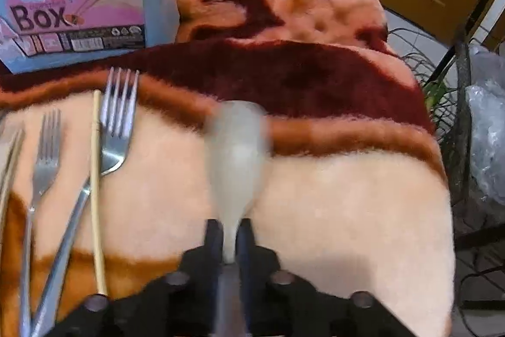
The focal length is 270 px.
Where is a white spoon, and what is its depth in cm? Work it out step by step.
Location: (236, 135)
Opposite edges: (209, 182), (260, 181)
Span in pixels = sqrt((260 - 209)^2 + (182 - 181)^2) = 51 px
Physical span ≈ 2.4 cm
Distance = focal length * physical span / span in pixels = 270 * 2.4 / 51 = 12.7 cm
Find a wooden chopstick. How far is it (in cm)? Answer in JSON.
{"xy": [98, 255], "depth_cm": 12.0}
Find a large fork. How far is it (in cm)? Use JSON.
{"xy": [117, 117], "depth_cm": 15.3}
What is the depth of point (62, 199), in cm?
13.9
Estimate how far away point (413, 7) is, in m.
0.894
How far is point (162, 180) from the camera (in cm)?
13.9
